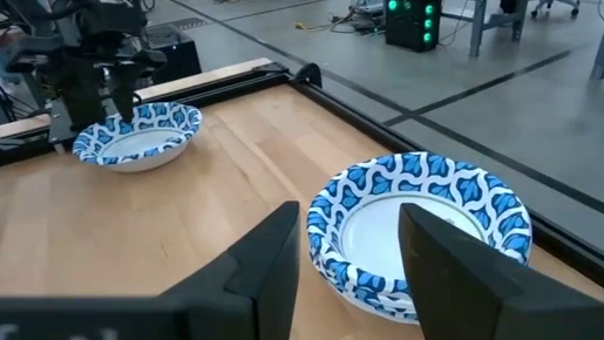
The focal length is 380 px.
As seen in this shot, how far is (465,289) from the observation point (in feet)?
0.226

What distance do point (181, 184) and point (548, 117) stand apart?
2.372 m

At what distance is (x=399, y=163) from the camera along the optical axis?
403mm

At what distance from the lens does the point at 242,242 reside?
8.0cm

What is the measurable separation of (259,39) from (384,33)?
1.321 meters

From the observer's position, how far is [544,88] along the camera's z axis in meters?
2.521

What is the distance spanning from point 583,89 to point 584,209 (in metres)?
1.345

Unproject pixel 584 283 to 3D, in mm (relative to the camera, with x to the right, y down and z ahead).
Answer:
(249, 100, 324)

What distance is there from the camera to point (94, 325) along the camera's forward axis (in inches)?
1.41

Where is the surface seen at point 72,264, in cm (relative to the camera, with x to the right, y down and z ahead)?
(-24.3, 10.0, 41.3)

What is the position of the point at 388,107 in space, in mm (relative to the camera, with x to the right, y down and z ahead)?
(579, -419, 2499)

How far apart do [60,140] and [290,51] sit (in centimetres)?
324.9

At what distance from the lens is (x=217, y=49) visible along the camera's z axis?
3.861 meters

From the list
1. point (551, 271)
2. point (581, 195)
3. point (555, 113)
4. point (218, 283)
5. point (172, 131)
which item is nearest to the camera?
point (218, 283)

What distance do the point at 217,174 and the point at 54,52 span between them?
0.234 m

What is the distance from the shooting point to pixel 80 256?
1.392ft

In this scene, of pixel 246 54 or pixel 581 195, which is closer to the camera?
pixel 581 195

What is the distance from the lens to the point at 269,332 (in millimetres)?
67

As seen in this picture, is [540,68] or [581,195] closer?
[581,195]

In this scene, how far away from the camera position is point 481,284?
6.3cm

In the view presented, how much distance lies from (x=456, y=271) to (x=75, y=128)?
2.309 feet

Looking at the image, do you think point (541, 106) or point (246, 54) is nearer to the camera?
point (541, 106)

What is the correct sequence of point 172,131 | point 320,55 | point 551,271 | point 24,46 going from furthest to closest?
point 320,55 → point 172,131 → point 24,46 → point 551,271
